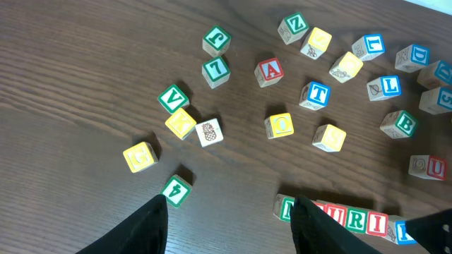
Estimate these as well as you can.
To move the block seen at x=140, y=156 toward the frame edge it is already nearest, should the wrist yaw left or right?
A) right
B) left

A)

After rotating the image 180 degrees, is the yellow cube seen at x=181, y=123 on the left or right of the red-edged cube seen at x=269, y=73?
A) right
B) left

A)

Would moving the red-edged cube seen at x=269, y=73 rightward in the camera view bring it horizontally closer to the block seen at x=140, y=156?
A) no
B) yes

A)

